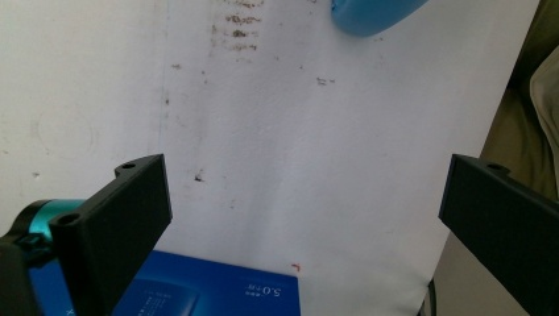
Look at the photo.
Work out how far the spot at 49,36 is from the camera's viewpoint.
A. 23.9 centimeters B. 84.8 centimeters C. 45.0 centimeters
A.
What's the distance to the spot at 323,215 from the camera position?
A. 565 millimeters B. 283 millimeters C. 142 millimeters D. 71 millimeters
B.
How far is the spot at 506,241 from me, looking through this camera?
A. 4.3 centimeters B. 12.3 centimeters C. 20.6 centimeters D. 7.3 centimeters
D.
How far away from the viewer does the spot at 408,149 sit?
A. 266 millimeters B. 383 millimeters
A.
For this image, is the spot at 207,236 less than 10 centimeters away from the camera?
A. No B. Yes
A.
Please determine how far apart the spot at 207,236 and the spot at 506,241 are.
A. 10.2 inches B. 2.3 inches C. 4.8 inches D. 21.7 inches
A.
